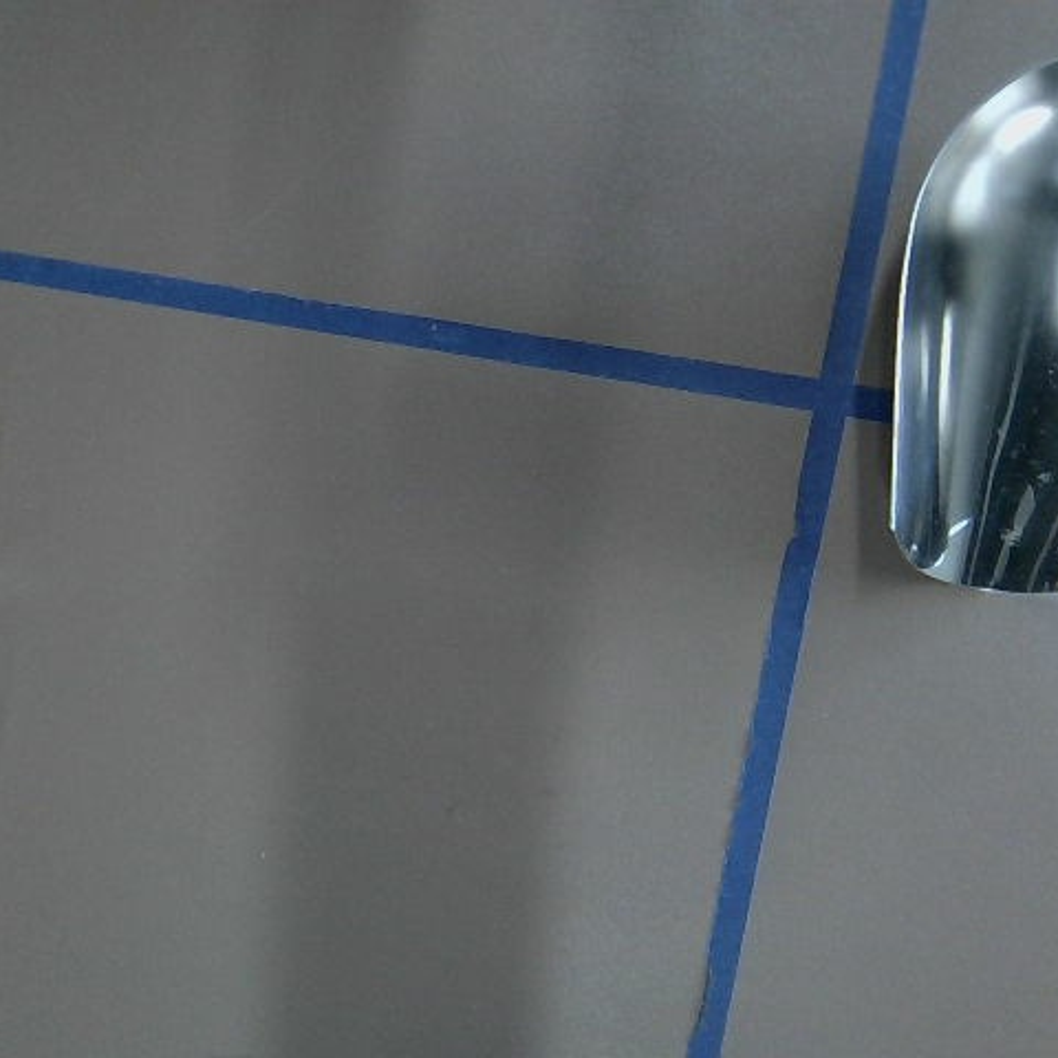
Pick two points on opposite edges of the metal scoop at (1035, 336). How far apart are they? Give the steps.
Actual size ≈ 14.2 cm
Opposite edges: (1035, 69), (1035, 591)
Size in pixels = 591 - 69 = 522 px
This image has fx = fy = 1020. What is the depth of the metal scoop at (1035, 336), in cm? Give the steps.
Distance = focal length × actual size / size in pixels = 1020 × 14.2 / 522 = 27.7 cm
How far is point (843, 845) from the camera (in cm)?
31.5
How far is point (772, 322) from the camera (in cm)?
31.4
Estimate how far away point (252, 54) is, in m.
0.334
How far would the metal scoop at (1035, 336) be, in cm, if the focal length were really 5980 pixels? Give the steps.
Distance = focal length × actual size / size in pixels = 5980 × 14.2 / 522 = 162.7 cm
